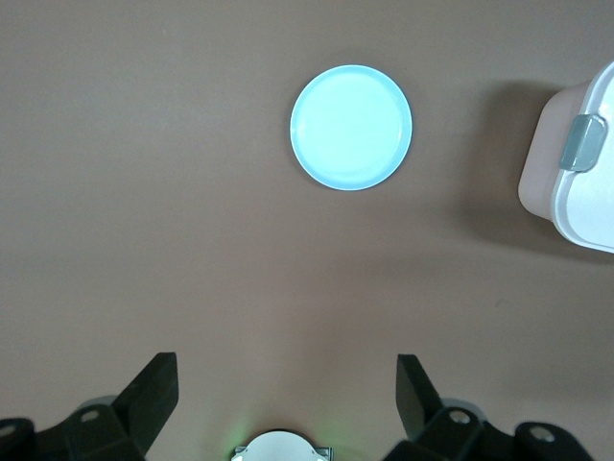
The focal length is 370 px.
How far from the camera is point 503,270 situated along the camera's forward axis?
0.633 meters

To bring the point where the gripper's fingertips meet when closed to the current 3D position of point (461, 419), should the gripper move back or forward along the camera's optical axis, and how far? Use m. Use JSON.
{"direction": "back", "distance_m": 0.061}

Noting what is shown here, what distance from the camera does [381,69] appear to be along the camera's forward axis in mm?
565

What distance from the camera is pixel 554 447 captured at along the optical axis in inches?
3.59

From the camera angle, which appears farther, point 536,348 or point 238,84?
point 536,348

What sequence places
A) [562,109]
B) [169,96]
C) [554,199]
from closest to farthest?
1. [554,199]
2. [562,109]
3. [169,96]

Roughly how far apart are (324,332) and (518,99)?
494 millimetres

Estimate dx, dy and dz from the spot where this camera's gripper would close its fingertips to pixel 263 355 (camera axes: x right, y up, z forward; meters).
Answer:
(-0.074, -0.157, 0.508)

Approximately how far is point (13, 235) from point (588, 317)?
100.6 cm

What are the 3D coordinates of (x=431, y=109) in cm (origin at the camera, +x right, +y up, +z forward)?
(18.9, 19.4, 57.7)

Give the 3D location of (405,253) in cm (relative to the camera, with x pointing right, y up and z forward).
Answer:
(16.1, -3.1, 62.8)

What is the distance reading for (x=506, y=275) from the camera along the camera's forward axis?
0.634m

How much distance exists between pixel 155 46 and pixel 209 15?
9.4 cm

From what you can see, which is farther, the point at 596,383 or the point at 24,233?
the point at 596,383

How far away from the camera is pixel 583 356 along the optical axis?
2.186 feet

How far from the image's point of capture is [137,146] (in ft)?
1.949

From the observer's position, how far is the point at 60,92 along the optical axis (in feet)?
1.893

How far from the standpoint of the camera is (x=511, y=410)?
2.272 ft

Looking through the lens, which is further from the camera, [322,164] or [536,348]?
[536,348]

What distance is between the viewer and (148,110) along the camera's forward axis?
0.582 metres

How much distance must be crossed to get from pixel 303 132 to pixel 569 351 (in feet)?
2.001

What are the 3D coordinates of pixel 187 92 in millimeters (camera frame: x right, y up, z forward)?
(-191, 221, 576)

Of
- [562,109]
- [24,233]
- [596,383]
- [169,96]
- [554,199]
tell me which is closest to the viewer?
[554,199]

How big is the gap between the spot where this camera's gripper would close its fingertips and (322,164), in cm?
46.4

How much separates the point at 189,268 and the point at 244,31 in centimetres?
38.8

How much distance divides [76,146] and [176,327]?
0.345m

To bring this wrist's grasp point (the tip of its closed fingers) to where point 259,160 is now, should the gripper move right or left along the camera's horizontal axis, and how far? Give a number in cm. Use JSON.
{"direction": "left", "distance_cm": 7.1}
